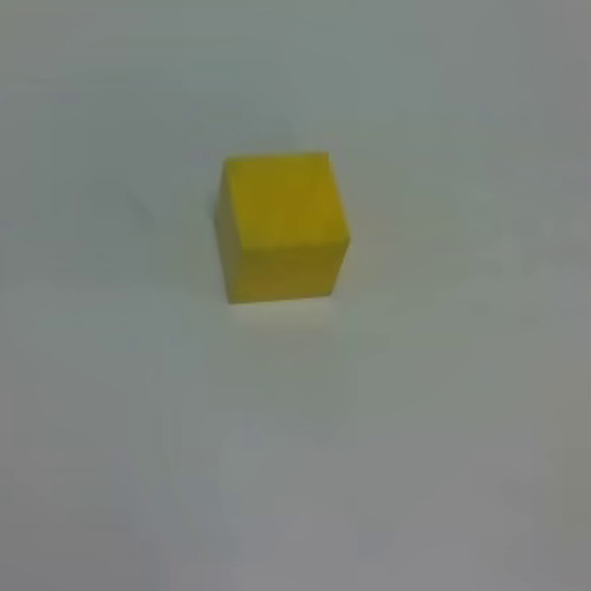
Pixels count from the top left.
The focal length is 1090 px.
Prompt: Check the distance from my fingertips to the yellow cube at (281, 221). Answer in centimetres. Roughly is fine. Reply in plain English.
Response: Distance from the fingertips to the yellow cube at (281, 221): 25 centimetres.

